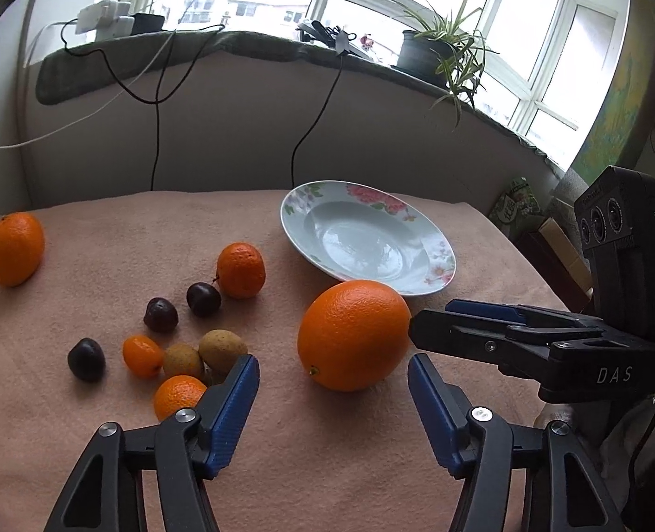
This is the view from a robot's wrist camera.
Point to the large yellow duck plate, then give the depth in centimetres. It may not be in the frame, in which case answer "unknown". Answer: unknown
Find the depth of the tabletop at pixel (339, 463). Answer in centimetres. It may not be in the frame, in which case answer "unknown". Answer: About 13.3 cm
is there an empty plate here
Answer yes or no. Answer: Yes
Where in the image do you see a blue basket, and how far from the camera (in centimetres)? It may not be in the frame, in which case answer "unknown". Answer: unknown
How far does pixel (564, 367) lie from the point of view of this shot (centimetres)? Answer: About 6.5 cm
